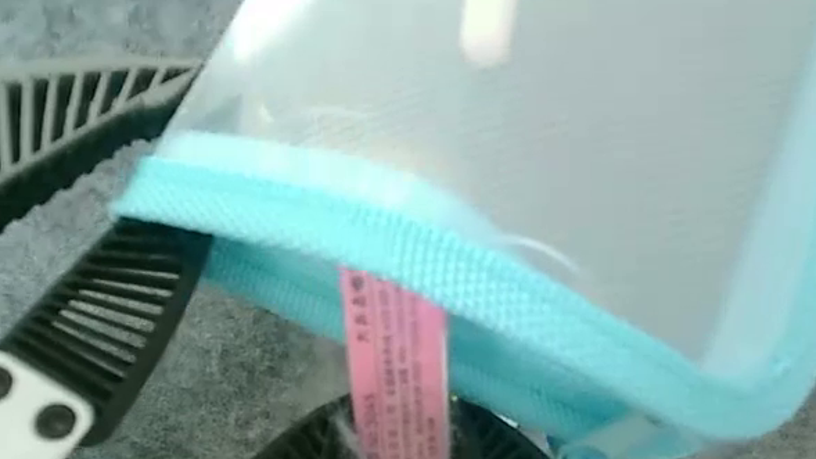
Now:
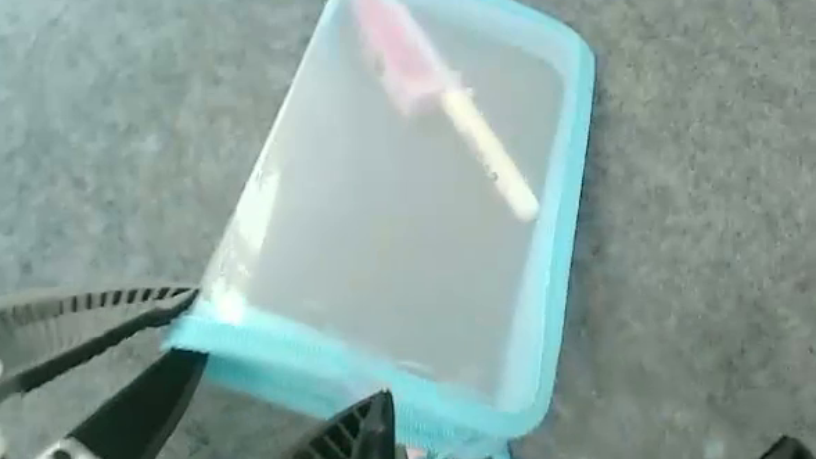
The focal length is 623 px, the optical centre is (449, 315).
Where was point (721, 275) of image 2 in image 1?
out of view
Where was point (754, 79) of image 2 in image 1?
out of view
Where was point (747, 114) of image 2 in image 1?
out of view
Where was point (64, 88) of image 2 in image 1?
out of view
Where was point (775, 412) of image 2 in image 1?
out of view
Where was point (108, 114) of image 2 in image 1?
out of view
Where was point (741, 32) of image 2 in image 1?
out of view
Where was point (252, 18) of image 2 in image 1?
out of view
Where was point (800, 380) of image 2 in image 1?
out of view
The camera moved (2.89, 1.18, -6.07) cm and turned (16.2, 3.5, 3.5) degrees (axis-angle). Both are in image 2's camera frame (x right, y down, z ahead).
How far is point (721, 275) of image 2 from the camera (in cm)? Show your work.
Same point in image 1: out of view, so can't triangulate
Depth by eye ≈ 30.5 cm
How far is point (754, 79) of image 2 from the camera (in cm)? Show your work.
Same point in image 1: out of view, so can't triangulate
Depth by eye ≈ 31.3 cm
